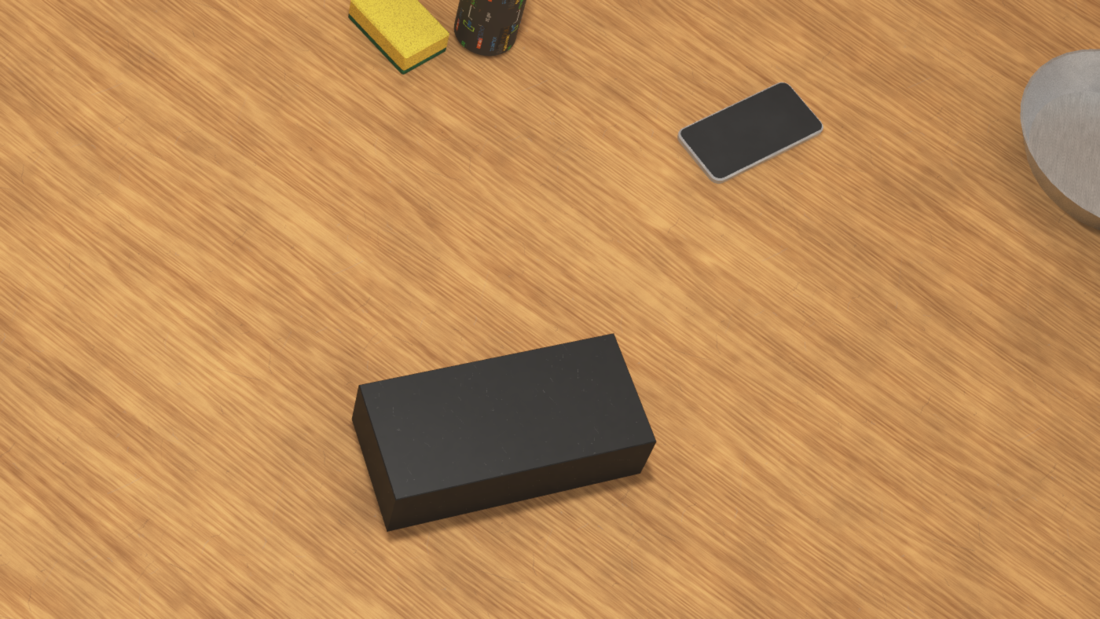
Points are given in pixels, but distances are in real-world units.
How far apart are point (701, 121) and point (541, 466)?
0.483 m

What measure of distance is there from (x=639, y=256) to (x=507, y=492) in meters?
0.314

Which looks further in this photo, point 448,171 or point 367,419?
point 448,171

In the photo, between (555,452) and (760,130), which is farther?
(760,130)

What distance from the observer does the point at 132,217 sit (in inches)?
70.00

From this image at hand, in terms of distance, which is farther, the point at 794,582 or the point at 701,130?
the point at 701,130

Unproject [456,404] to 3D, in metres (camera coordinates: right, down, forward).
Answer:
(-0.083, 0.083, 1.663)

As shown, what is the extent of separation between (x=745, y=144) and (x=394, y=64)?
1.214 ft

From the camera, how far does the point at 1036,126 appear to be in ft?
6.711

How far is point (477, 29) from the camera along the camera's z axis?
192.0 centimetres

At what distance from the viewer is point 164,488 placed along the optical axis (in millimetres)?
1641

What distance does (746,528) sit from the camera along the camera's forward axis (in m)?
1.728

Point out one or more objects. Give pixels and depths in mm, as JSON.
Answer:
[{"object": "box", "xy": [500, 430], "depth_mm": 1658}]

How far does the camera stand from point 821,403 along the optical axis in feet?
5.950

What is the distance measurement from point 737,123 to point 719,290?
205 mm

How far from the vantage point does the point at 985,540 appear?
1.769 metres

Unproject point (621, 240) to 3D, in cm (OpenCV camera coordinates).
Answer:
(7.0, -6.8, 186.9)

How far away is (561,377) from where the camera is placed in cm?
169.8
